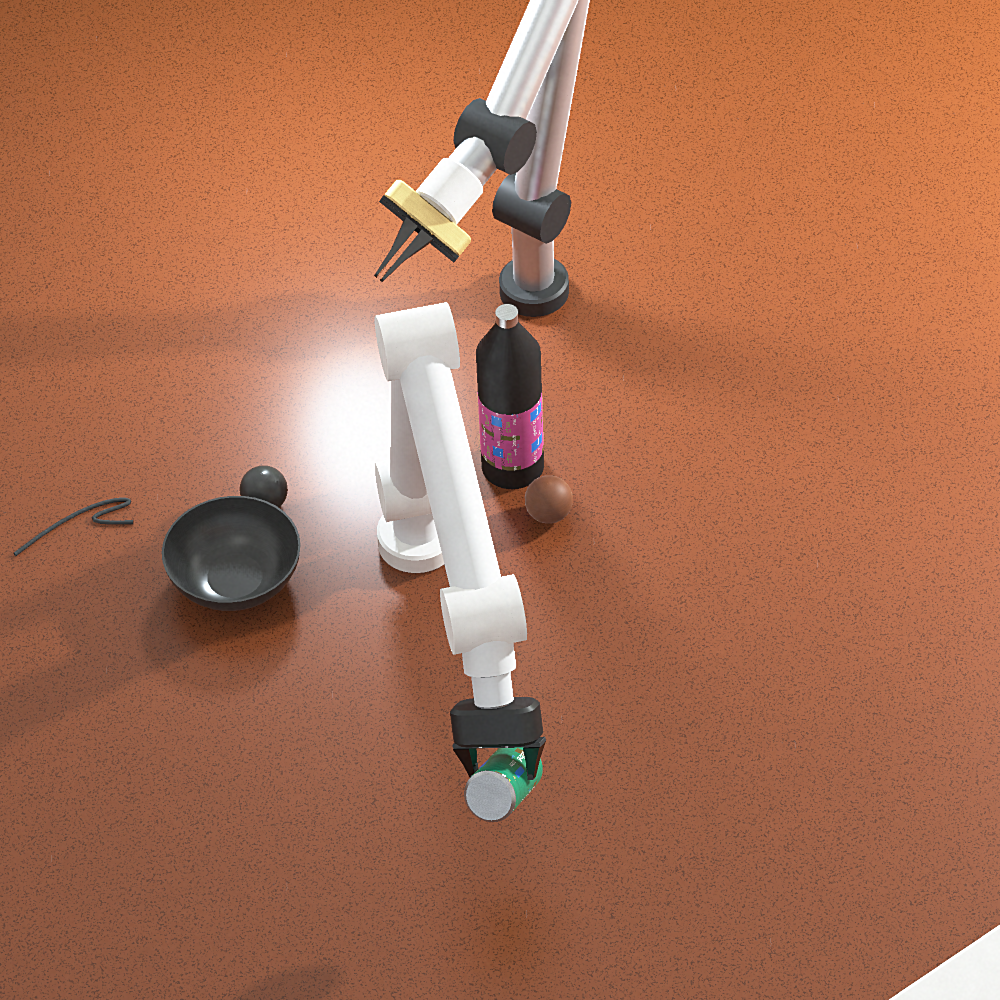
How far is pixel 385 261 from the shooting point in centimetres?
450.3

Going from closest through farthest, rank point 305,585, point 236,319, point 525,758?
point 525,758 < point 305,585 < point 236,319

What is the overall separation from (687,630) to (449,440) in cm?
57.7

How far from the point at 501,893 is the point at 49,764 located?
0.63 meters

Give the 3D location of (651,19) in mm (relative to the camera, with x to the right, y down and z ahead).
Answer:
(240, -760, 5323)

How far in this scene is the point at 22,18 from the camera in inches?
211.34

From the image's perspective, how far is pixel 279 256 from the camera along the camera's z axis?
500.4 cm

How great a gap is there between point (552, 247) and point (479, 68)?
522 millimetres

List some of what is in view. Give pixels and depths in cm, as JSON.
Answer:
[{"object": "can", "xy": [500, 785], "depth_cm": 408.0}, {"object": "ball", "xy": [548, 499], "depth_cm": 460.2}]

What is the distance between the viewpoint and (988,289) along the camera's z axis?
4.92m

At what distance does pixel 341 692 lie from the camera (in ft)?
14.67

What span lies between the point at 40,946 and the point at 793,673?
1051 mm

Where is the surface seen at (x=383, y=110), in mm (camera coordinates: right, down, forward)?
(-180, -602, 5204)

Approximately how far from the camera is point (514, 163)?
4.55 m

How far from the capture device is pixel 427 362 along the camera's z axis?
162.32 inches

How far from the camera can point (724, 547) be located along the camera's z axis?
4.61 m

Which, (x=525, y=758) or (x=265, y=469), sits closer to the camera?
(x=525, y=758)

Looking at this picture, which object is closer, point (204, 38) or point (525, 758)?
point (525, 758)
